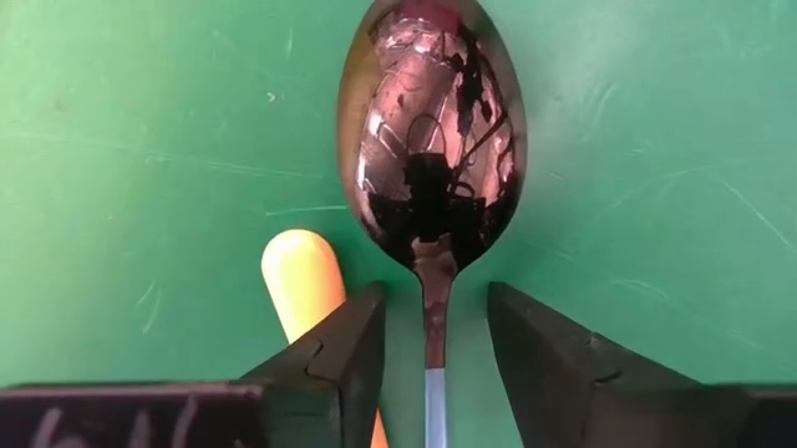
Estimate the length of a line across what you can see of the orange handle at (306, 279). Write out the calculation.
Real span ~ 1.9 cm
Endpoints: (271, 294), (338, 267)
Span in pixels = sqrt((338 - 271)**2 + (294 - 267)**2) = 72 px
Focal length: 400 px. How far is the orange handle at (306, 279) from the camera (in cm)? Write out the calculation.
Depth = focal length * real span / span in pixels = 400 * 1.9 / 72 = 10.6 cm
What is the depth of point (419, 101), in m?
0.09
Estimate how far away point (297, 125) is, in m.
0.10
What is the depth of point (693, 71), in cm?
9.1
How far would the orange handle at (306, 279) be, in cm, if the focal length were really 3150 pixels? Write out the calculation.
Depth = focal length * real span / span in pixels = 3150 * 1.9 / 72 = 83.1 cm
